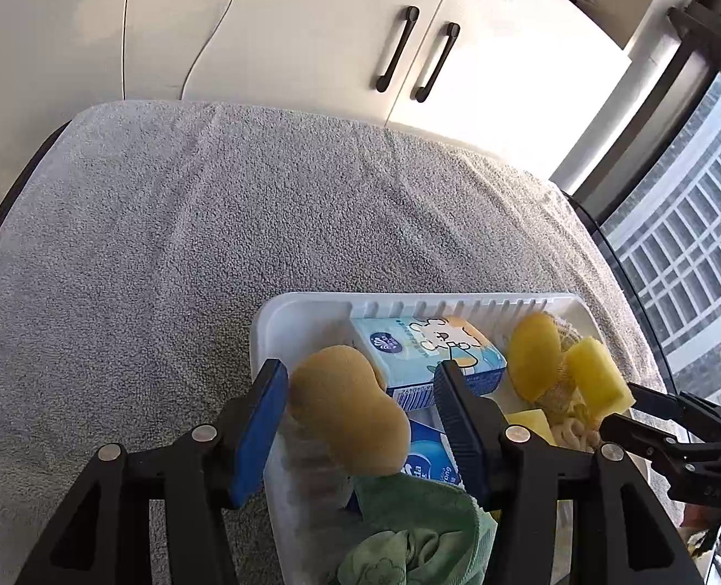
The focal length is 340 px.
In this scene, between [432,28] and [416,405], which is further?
[432,28]

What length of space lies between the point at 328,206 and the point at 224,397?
16.5cm

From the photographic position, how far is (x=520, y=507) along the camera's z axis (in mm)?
52

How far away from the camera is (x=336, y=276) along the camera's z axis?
8.72 inches

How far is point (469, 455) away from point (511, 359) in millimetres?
146

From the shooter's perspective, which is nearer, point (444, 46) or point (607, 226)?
point (444, 46)

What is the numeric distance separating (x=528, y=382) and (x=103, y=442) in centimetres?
24.8

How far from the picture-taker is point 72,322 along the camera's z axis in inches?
5.54

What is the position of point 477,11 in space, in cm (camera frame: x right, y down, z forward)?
(15.3, -36.3, 30.4)

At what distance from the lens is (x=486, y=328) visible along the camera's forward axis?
0.228 m

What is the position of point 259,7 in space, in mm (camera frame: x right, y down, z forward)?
(-115, -324, 270)

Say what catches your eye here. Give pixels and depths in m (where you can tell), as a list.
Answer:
- bear-print tissue pack (427, 353): 0.158 m
- window (717, 239)
- tan peanut-shaped sponge (350, 408): 0.122 m
- white tray (306, 310): 0.169 m
- green cloth (411, 561): 0.101 m

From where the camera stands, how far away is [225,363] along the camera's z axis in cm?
16.5

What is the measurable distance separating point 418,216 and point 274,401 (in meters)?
0.225

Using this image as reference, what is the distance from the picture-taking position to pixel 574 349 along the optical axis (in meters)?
0.193

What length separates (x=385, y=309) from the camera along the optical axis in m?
0.187

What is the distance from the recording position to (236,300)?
18.8 centimetres
